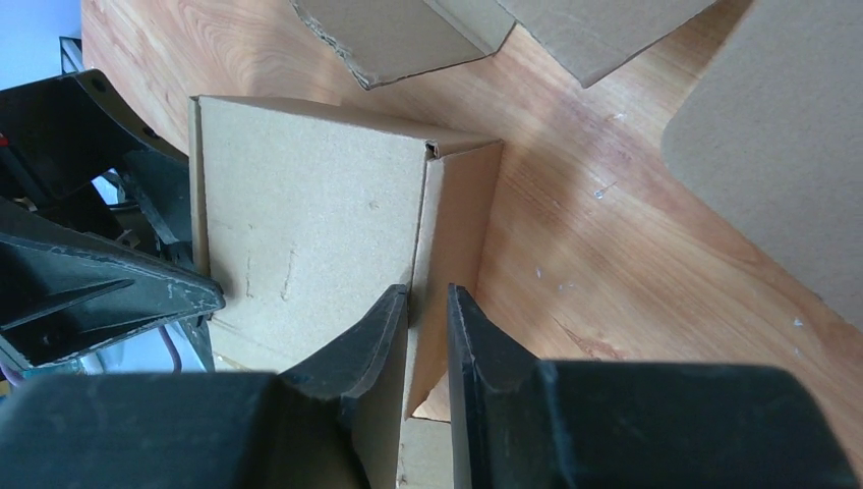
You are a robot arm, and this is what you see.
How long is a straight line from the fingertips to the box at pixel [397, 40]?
9.1 cm

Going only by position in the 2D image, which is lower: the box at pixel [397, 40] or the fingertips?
the fingertips

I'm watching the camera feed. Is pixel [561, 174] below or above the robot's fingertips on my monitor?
above

